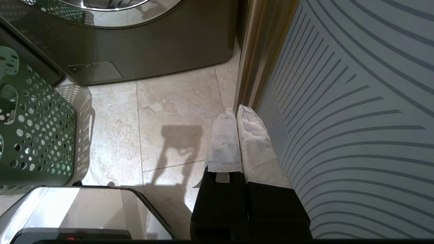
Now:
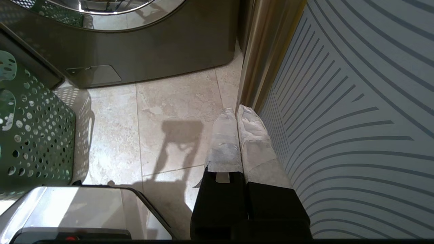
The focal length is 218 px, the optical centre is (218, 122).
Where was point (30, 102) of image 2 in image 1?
[32, 98]
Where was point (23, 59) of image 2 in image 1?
[25, 56]
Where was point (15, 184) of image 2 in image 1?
[17, 178]
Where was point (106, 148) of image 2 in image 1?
[107, 144]
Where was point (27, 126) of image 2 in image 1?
[29, 121]
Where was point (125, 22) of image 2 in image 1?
[125, 18]
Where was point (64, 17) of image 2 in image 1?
[65, 14]
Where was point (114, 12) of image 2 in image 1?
[116, 8]
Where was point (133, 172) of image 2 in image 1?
[133, 168]
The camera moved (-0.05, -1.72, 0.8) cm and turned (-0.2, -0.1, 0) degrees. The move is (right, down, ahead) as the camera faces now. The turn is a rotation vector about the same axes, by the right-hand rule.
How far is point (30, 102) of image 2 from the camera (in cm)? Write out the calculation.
Match in image 1: (32, 98)
Lens distortion: small
Corrected for the turn = (32, 98) rotated by (0.2, 0.1, 0) degrees = (33, 97)
Parallax in y = 97 - 102 = -5 px, too small to triangulate
Depth ≈ 63.3 cm
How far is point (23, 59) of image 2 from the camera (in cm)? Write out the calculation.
Match in image 1: (25, 56)
Lens distortion: small
Corrected for the turn = (25, 56) rotated by (0.2, 0.1, 0) degrees = (25, 55)
Parallax in y = 55 - 59 = -4 px, too small to triangulate
Depth ≈ 77.2 cm
